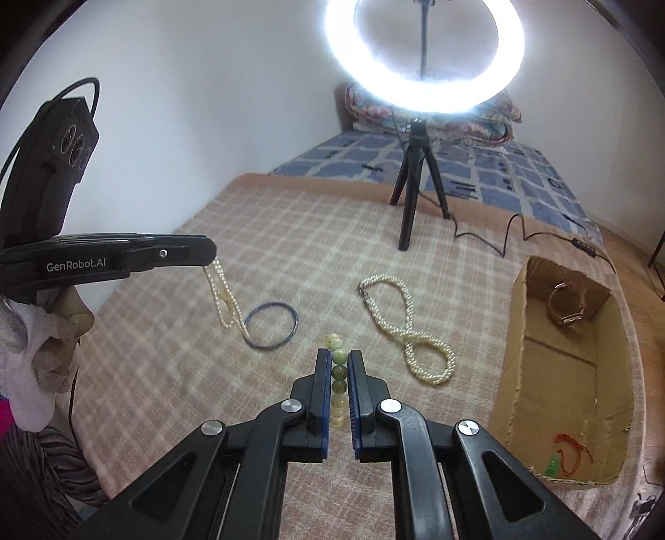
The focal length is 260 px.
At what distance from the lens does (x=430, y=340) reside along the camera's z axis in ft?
0.856

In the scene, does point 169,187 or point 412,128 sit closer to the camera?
point 412,128

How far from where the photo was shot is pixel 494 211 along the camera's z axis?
1.434ft

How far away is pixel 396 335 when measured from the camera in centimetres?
27.5

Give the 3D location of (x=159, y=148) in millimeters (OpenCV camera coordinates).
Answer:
(-378, -304, 393)

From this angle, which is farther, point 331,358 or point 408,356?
point 408,356

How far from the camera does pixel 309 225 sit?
1.462 ft

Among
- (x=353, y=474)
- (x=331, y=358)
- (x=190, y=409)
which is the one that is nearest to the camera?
(x=331, y=358)

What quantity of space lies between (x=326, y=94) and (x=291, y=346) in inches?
40.36

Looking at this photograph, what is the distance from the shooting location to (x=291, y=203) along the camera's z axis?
0.508m

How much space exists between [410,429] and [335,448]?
0.560 feet

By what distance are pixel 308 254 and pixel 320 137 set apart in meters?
0.770

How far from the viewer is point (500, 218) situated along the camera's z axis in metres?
0.418

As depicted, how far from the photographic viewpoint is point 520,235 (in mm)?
380

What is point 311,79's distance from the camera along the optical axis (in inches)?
28.37

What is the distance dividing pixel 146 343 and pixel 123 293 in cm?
17.6

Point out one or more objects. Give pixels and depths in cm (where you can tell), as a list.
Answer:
- black tripod [412, 195]: 35.4 cm
- watch [567, 308]
- thick twisted pearl necklace [405, 328]
- thin pearl strand [222, 297]
- ring light [424, 54]
- open cardboard box [520, 399]

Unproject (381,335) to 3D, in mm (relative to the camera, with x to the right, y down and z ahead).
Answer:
(52, 52, 280)
